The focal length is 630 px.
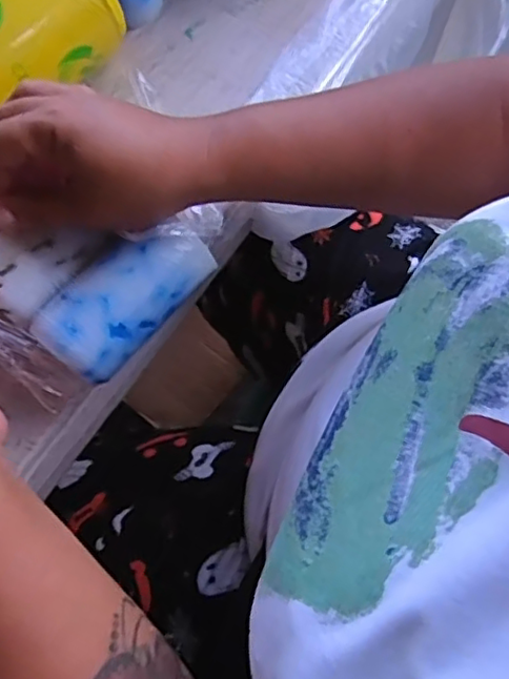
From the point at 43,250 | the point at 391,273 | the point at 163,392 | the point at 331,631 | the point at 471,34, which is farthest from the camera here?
the point at 163,392

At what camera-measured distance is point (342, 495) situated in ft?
0.766

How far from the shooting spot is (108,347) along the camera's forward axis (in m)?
0.330

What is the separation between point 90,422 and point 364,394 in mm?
200

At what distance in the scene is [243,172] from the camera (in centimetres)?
30.8

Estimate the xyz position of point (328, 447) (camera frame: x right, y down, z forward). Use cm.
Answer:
(3.0, 4.2, 25.2)

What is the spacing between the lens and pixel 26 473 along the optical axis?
1.184 ft

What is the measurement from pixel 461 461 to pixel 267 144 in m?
0.179

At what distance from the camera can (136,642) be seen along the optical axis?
300 millimetres

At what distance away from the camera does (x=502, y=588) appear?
0.179 metres

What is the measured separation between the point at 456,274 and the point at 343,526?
0.344ft

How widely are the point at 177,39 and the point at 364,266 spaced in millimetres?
218

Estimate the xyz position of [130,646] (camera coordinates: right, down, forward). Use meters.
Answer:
(-0.054, 0.135, 0.296)

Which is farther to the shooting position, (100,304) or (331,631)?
(100,304)

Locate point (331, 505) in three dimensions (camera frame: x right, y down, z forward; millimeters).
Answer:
(29, 60, 234)

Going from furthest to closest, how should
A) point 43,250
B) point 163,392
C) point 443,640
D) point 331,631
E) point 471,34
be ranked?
point 163,392, point 471,34, point 43,250, point 331,631, point 443,640

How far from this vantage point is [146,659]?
0.297 m

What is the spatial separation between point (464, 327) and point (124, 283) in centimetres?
17.7

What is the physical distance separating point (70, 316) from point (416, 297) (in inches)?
6.83

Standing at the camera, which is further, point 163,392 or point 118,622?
point 163,392

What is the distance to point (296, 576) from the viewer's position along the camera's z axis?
0.229 meters

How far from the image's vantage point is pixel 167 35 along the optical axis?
440mm

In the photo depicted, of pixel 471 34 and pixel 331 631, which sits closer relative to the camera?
pixel 331 631
